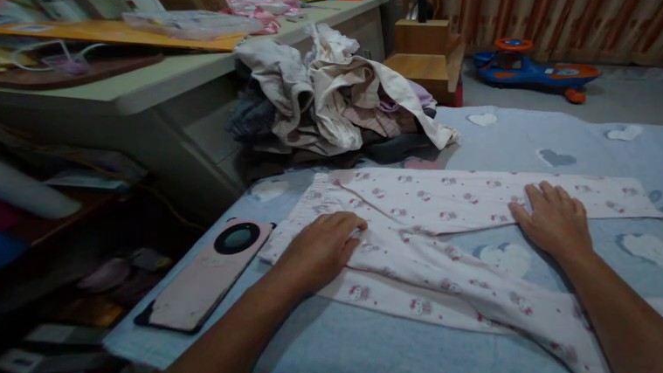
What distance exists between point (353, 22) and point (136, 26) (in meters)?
0.653

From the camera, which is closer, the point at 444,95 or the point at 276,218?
the point at 276,218

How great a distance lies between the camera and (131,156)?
67.8cm

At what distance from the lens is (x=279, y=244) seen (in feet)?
1.473

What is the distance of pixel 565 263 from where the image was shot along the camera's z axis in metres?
0.308

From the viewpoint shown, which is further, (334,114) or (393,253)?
(334,114)

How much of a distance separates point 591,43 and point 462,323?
2303 mm

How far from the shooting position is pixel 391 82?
17.69 inches

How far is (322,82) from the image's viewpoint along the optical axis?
44.9cm

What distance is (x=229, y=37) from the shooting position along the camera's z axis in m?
0.514

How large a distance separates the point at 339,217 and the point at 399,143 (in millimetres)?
213

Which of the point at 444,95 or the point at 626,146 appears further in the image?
the point at 444,95

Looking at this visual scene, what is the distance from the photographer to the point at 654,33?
0.993 m

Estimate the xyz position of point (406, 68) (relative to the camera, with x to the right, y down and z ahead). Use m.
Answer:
(0.215, -0.485, 0.752)

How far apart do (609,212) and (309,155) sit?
1.784 ft

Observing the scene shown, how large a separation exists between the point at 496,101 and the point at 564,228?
139.5 centimetres

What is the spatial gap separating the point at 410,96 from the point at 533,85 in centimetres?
162.7

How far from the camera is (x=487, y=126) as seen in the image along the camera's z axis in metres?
0.565

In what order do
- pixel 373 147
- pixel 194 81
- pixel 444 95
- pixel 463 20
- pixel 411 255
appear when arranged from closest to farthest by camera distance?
1. pixel 411 255
2. pixel 194 81
3. pixel 373 147
4. pixel 444 95
5. pixel 463 20

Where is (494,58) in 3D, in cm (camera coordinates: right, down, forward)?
(104.0, -111.4, 140.7)

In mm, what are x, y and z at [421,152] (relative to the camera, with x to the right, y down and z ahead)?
(182, -91, 547)

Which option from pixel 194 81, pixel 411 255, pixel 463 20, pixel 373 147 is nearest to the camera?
pixel 411 255

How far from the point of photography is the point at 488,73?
59.55 inches
